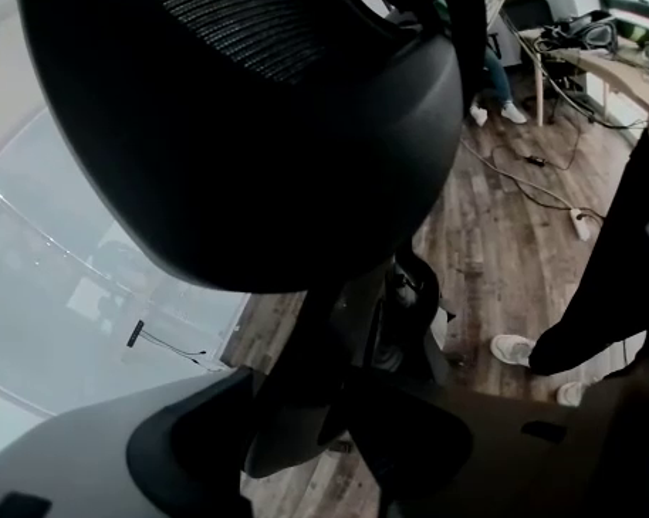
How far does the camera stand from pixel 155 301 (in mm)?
1299

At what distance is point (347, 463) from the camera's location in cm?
76.3

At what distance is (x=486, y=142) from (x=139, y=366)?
318.7 cm

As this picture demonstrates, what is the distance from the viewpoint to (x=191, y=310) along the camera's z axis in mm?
1505

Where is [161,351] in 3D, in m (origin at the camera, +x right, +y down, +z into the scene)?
(-1.184, 0.671, 1.219)

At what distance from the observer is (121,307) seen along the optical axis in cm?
109.6

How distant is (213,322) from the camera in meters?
1.646

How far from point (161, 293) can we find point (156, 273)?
15.7 centimetres

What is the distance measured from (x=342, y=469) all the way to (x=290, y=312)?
1.077 m

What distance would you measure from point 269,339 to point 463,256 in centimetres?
143.0

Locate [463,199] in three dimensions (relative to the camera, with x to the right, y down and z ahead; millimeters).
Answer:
(939, -407, 1314)

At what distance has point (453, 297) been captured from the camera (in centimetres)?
101.8

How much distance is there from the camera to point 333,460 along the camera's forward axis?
0.797 meters

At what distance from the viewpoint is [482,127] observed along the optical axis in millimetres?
1595

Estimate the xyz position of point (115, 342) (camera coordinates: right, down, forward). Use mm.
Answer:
(-1447, 575, 1025)

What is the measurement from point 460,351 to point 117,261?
83.59 inches

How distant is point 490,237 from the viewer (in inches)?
42.24
